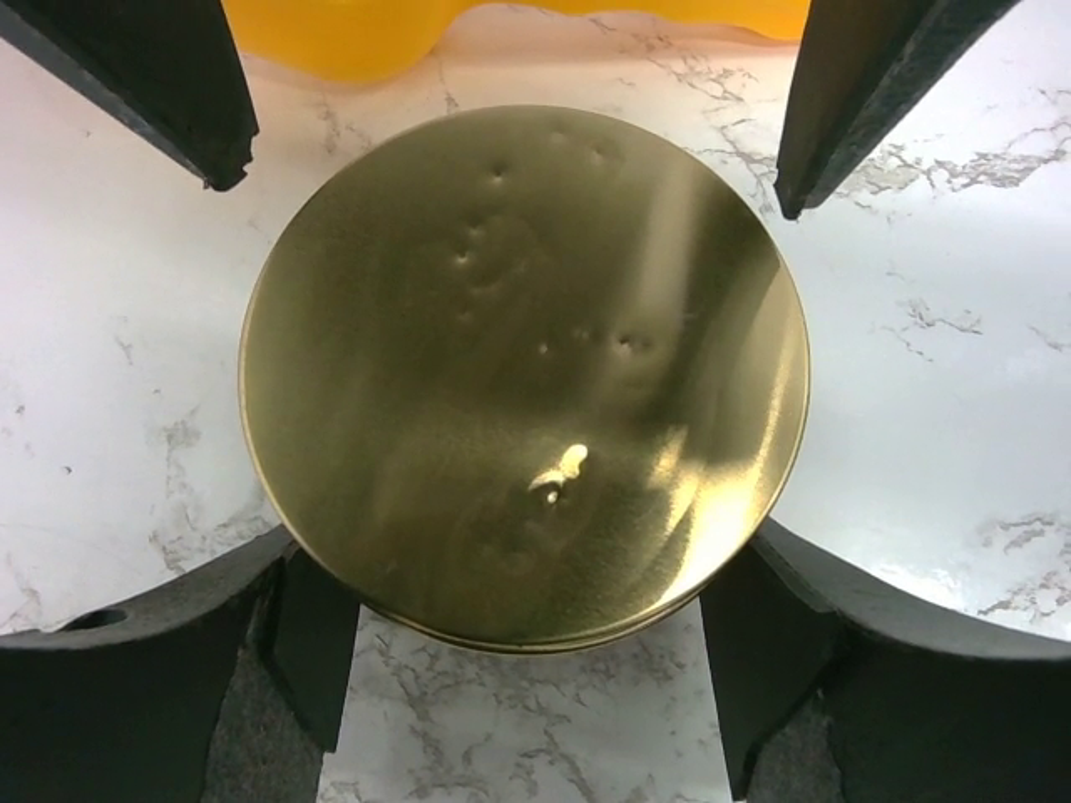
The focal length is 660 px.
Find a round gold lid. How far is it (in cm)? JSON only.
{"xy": [526, 368], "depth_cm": 9.2}
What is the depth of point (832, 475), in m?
0.155
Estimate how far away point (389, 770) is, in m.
0.140
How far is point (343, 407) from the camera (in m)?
0.091
